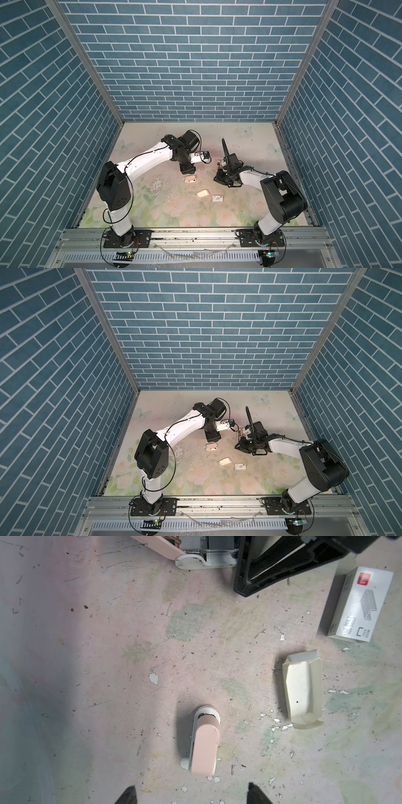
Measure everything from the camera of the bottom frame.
Work out whether, in its camera frame, the gripper shifts up or down to point straight at the white staple box at x=358, y=604.
Up.
Given the gripper's current pointing direction, how far ahead of the fingertips is the closed pink stapler at x=205, y=742? I need it in inches. No need to be exact.
3 in.
Tell me the horizontal and vertical moves to align the end effector with the cream box tray at x=303, y=689. I need it in inches. No need to be exact.
4 in to the right; 0 in up.
Measure the sideways offset of the white staple box at x=358, y=604 from the jaws. I need it in inches. No need to be exact.
6 in to the right.
Tell me the along-axis distance from the gripper's tips to the cream box tray at x=303, y=689. I need it in inches. No need to be exact.
4 in.
7.8 in forward along the gripper axis — would that still leave it short of the white staple box at x=358, y=604? (Y/N)
N.
